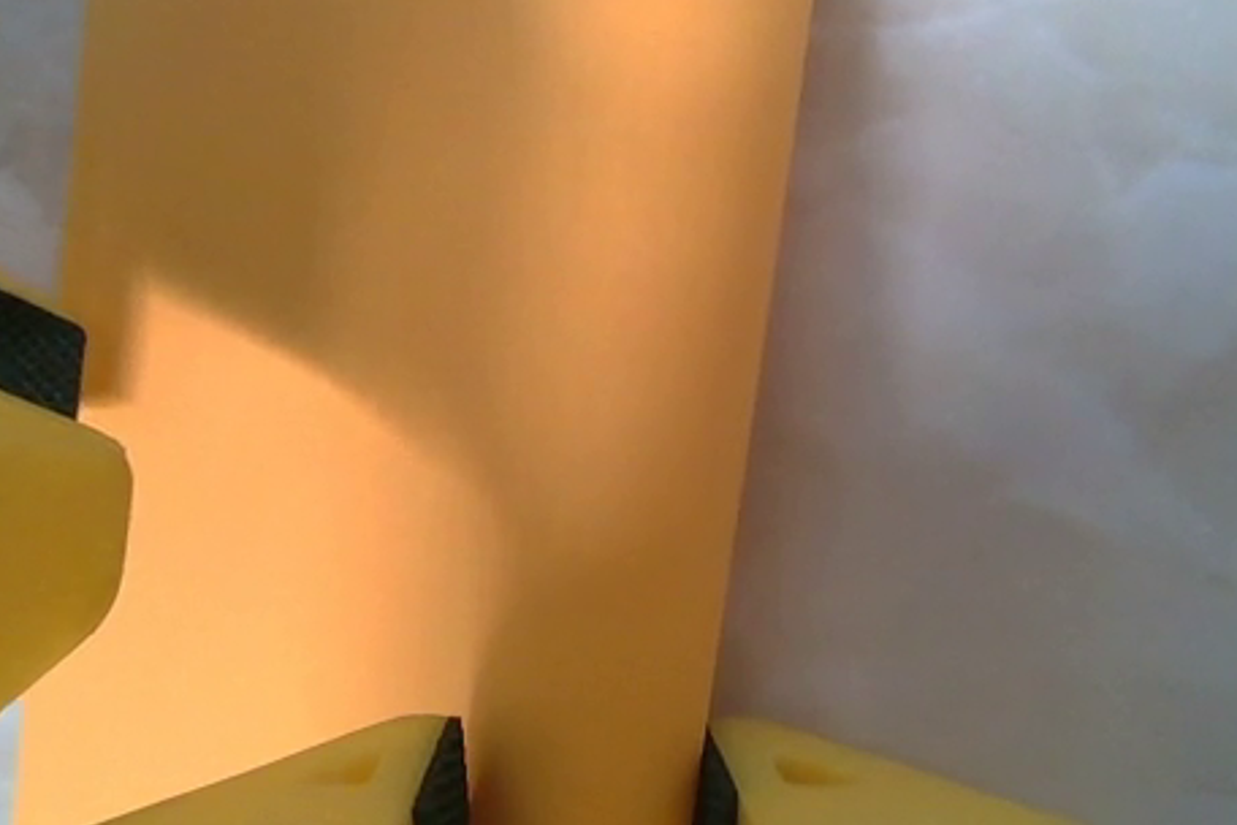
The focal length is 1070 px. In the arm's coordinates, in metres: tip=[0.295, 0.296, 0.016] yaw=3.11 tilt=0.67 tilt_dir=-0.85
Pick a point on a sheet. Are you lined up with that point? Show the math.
Sheet: pixel (438, 245)
Spot straight below the gripper: (580, 767)
Gap right in the picture ~ -0.016 m
Gap up in the picture ~ 0.047 m
Picture right, in the arm's axes = (cos(yaw), sin(yaw)) = (cos(3.11), sin(3.11)) = (-1.000, 0.032)
Picture up, in the arm's axes = (-sin(yaw), cos(yaw)) = (-0.032, -1.000)
Move = gap right * picture right + gap up * picture up = -0.016 * (-1.000, 0.032) + 0.047 * (-0.032, -1.000) = (0.014, -0.048) m
New position = tip + move = (0.295, 0.296) + (0.014, -0.048) = (0.309, 0.248) m
Length of the move = sqrt(0.014**2 + (-0.048)**2) = 0.050 m
Lined up (within 0.02 m)? 0.050 >= 0.02, so no
